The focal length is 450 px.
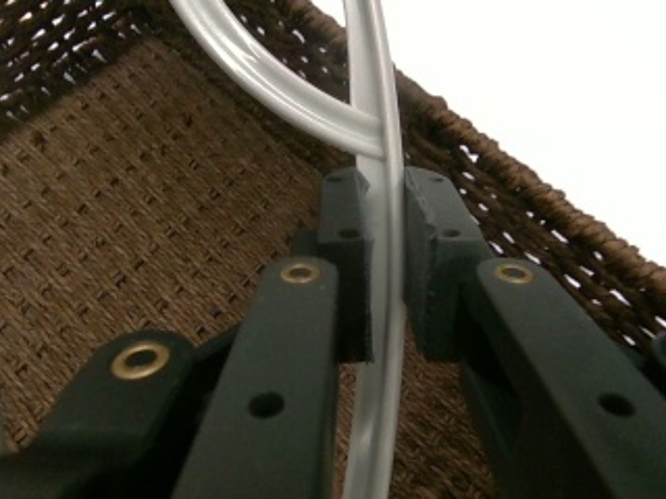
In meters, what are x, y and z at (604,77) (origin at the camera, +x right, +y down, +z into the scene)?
(0.190, -0.120, 0.305)

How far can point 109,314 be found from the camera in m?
0.242

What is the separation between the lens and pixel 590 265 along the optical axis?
0.144 m

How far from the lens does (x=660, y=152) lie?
284 mm

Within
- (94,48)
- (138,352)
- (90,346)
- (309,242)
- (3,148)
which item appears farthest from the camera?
(94,48)

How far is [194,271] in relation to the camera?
0.825 ft

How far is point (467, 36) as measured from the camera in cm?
31.4

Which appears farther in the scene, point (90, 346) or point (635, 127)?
point (635, 127)

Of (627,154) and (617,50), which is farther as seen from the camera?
(617,50)

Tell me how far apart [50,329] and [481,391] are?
9.31 inches

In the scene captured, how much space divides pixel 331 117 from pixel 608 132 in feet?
0.857

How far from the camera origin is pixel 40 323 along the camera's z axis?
241 mm

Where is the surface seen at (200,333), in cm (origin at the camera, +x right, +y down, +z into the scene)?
(-6.9, 4.4, 24.0)

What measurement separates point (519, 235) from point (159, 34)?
0.876ft

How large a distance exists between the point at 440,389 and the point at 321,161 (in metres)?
0.142

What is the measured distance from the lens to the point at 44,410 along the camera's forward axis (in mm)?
226

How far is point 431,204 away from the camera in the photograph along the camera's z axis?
97mm

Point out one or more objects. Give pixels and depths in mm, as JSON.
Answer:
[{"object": "basket", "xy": [125, 208], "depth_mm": 263}]
